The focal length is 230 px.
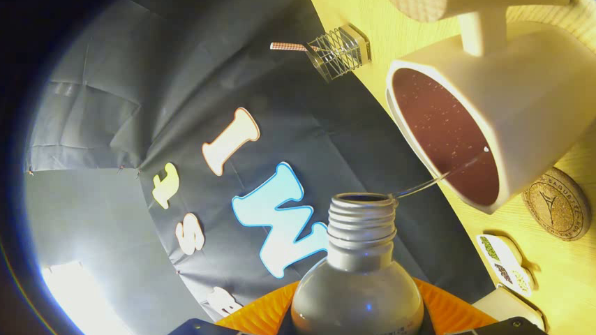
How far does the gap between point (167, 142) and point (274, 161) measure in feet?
2.147

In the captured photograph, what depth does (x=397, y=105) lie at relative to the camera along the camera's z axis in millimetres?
107

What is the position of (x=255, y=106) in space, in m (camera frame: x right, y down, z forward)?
(-0.168, -0.261, 0.830)

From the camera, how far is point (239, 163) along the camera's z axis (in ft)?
2.720

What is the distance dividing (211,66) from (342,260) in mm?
941

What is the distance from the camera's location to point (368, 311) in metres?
0.072

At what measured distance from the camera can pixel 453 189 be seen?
9.0cm

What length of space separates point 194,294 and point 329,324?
1.259 meters

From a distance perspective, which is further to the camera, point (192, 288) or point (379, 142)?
point (192, 288)

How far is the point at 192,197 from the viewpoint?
949 millimetres

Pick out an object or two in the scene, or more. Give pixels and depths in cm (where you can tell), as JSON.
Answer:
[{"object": "coaster", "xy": [557, 203]}, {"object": "cup", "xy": [518, 111], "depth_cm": 3.6}, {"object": "bottle", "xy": [356, 310], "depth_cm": 7.3}]

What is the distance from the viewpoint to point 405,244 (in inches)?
21.15

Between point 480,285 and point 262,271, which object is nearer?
point 480,285

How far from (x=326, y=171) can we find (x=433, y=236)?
1.230ft

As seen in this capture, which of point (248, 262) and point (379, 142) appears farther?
point (248, 262)

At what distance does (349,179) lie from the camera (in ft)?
2.079

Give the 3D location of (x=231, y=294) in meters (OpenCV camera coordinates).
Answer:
(-0.329, 0.602, 0.819)

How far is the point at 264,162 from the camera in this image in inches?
30.54
